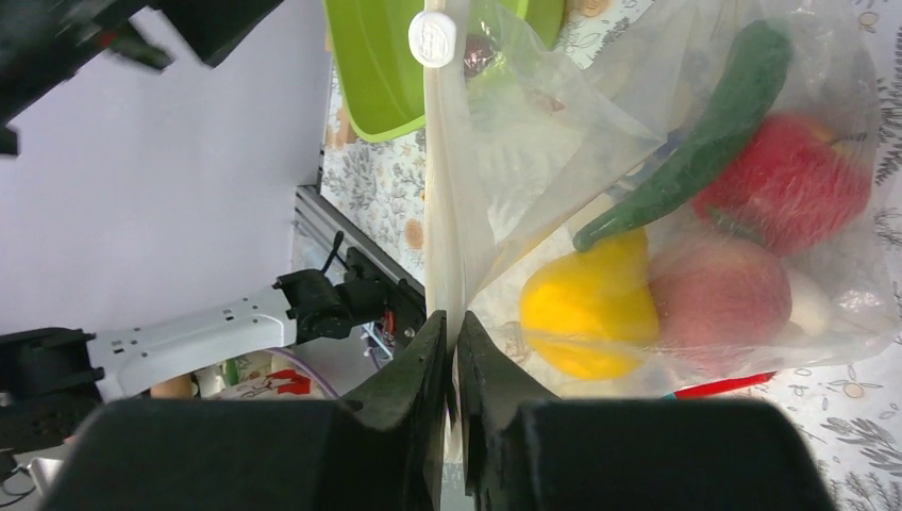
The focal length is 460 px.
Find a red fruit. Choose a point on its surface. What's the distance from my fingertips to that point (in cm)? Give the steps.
Where the fingertips would meet: at (452, 317), depth ≈ 14.9 cm
Red fruit: at (790, 191), depth ≈ 25.4 cm
Ahead = object depth - fingertip depth = 25.4 - 14.9 = 10.5 cm
Right of the fingertips ≈ 18.8 cm
Down from the fingertips ≈ -5.7 cm
Total distance = √(ahead² + right² + down²) = √(10.5² + 18.8² + (-5.7)²) = 22.3 cm
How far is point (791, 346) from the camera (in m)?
0.283
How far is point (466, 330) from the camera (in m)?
0.117
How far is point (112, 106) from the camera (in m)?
0.607
